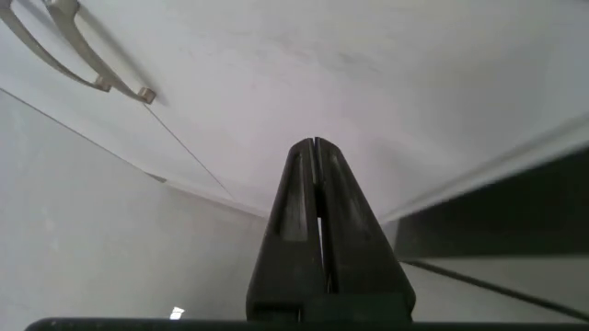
I want the one farther from the camera, point (448, 315) or point (57, 151).
A) point (448, 315) B) point (57, 151)
B
camera to point (99, 172) distance pls
A) 36.9 inches B) 13.0 inches C) 21.9 inches
A
I'm wondering how far point (57, 151) is from point (99, 172).
A) 6.7 inches B) 3.1 inches
A
Checking: how far is point (115, 296) from my camera right now?
A) 73.2 inches B) 33.5 inches
B
What's the distance from my viewpoint to point (74, 312)?
A) 17.5 inches B) 9.1 inches C) 33.6 inches
C
What distance separates point (111, 256) from the camera?
A) 18.2 inches B) 34.3 inches
B
Can you tell how far point (41, 238) is from the camera?
A) 17.9 inches B) 34.9 inches
B
